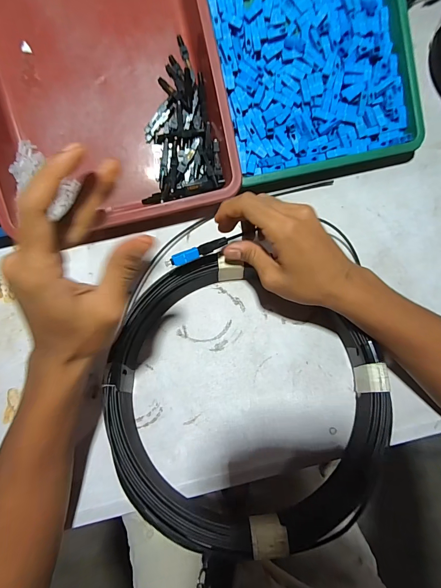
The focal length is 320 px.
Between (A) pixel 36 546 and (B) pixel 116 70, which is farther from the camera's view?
(B) pixel 116 70

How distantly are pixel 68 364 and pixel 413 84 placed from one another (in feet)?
1.535

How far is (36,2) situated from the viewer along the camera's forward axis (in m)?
0.370

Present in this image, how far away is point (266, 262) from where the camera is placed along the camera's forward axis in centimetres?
29.2

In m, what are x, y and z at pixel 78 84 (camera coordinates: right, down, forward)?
(-0.169, -0.250, 0.385)

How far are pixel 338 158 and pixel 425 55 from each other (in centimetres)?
24.7

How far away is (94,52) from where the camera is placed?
1.258 feet

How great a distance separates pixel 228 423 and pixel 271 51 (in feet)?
1.393

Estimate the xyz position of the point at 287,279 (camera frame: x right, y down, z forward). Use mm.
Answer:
(58, -13, 278)

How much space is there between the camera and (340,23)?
0.384 m

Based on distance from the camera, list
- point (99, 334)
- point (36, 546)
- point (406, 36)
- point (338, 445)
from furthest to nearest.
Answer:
point (406, 36), point (338, 445), point (36, 546), point (99, 334)

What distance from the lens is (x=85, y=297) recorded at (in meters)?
0.209

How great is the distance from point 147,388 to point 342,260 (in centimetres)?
22.7

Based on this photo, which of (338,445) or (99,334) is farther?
(338,445)

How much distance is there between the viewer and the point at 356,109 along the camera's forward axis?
1.259 ft

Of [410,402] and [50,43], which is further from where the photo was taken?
[50,43]

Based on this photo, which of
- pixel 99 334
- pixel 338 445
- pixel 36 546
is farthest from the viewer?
pixel 338 445

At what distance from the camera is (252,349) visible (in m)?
0.345

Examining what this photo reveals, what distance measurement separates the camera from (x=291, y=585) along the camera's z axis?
39.7cm

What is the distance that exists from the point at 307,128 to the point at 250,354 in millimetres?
273

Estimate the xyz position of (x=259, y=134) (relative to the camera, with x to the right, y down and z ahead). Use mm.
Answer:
(46, -192, 388)

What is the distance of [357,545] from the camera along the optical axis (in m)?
0.433

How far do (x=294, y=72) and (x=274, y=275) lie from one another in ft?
0.890
